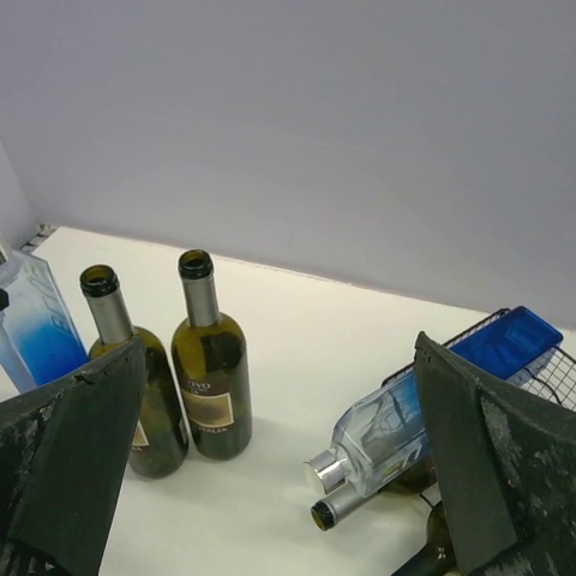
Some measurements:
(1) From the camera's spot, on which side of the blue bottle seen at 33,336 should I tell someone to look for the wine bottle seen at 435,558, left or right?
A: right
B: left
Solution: A
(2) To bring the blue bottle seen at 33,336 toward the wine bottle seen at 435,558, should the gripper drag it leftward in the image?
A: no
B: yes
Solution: A
